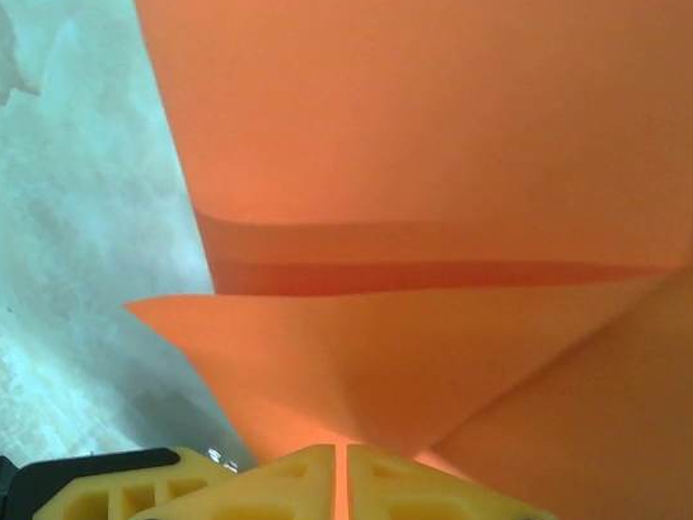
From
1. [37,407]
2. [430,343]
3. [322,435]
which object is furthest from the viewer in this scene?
[37,407]

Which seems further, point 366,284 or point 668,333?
point 366,284

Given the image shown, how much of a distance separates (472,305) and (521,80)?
3.3 cm

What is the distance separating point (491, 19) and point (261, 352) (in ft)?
0.253

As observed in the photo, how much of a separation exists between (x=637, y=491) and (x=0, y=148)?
0.199m

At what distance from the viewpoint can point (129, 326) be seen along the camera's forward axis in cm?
15.6

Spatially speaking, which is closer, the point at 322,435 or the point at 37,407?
the point at 322,435

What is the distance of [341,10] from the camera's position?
0.075m

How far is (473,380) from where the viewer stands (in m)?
0.082

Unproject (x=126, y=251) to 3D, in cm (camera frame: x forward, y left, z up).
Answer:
(14.0, 6.2, 0.2)

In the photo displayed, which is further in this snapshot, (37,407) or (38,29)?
(37,407)

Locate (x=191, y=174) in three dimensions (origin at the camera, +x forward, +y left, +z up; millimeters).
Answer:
(109, 34, 19)

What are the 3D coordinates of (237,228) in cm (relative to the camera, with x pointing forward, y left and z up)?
(10.6, 2.3, 0.7)

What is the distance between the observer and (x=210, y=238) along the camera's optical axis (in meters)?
0.113

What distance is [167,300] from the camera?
0.128 meters

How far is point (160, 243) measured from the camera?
0.128m

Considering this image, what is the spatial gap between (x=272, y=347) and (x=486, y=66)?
0.068m

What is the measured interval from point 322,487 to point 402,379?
26 millimetres

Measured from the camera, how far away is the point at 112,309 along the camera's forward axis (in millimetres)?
159

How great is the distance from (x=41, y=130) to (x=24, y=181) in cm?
2.9

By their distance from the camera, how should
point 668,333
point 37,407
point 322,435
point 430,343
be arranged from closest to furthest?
point 668,333
point 430,343
point 322,435
point 37,407

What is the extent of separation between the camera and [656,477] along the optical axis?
0.230ft

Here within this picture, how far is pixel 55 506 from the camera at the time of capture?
0.116 metres
